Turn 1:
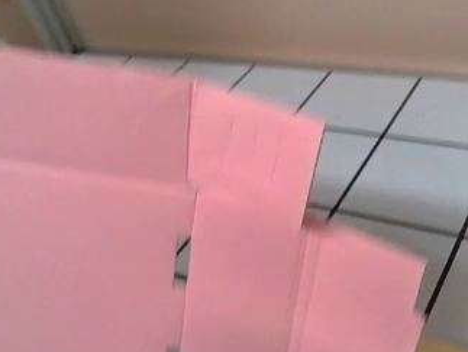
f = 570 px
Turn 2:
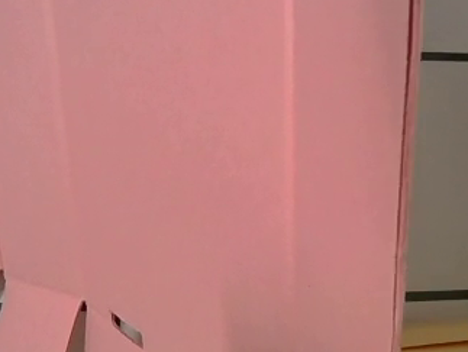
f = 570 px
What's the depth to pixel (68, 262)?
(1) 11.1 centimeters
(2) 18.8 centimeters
(2)
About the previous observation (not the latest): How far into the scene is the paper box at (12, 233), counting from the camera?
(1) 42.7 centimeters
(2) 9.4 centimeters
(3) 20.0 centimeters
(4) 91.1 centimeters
(3)
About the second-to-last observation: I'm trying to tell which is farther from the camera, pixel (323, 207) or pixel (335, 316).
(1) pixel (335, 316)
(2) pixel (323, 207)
(2)
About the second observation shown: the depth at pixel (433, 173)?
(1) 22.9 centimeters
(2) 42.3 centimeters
(1)
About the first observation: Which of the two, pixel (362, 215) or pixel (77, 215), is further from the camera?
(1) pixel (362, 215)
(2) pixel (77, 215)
(1)
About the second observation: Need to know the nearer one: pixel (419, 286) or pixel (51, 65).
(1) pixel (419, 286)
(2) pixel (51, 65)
(2)
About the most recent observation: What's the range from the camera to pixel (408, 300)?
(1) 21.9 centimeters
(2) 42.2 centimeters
(1)
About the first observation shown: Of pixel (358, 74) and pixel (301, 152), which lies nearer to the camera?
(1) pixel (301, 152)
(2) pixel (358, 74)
(1)
